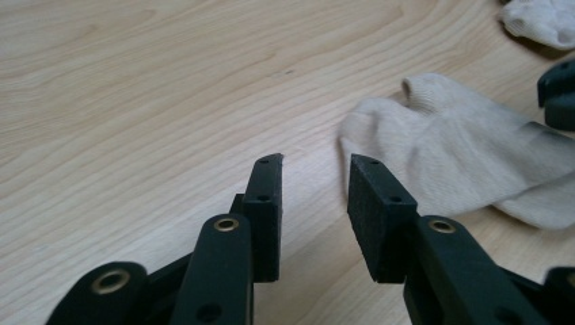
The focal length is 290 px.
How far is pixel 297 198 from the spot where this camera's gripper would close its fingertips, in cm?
3.4

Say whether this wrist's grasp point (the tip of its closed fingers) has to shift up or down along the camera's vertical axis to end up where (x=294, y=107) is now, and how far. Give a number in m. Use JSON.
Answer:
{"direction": "up", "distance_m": 0.040}

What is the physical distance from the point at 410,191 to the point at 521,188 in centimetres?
6.0

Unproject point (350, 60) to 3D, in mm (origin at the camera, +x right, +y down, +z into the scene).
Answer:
(46, -72, 208)

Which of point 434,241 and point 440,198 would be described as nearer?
point 434,241

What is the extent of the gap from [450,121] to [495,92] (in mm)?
73

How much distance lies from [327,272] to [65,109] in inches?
6.59

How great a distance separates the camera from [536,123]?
0.514 ft

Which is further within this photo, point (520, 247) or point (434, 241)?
point (520, 247)

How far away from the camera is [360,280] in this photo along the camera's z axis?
0.125 meters

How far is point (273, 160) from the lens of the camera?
10.0 cm

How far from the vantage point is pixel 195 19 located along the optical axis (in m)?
0.223

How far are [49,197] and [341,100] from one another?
163mm

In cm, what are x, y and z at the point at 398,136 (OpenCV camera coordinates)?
(5.8, -1.3, 15.1)

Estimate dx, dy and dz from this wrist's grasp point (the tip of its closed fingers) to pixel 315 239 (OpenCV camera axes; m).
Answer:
(0.003, 0.029, 0.021)

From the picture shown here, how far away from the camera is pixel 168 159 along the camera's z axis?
0.152 meters

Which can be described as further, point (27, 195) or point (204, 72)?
point (204, 72)

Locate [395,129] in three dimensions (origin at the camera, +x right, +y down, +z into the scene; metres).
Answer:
(0.058, -0.017, 0.155)

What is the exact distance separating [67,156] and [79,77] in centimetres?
6.1

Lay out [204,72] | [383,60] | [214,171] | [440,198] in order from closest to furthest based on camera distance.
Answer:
[440,198] → [214,171] → [204,72] → [383,60]

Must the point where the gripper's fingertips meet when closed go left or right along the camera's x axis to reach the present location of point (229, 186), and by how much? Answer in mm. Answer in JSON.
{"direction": "left", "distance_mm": 39}

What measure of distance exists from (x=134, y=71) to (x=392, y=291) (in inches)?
7.56

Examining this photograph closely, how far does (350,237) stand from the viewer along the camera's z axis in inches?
5.33

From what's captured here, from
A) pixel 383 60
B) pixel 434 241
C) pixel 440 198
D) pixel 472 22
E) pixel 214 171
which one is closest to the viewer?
pixel 434 241

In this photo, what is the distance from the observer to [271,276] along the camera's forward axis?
3.16 inches

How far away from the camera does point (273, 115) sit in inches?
6.83

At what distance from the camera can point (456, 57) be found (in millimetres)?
219
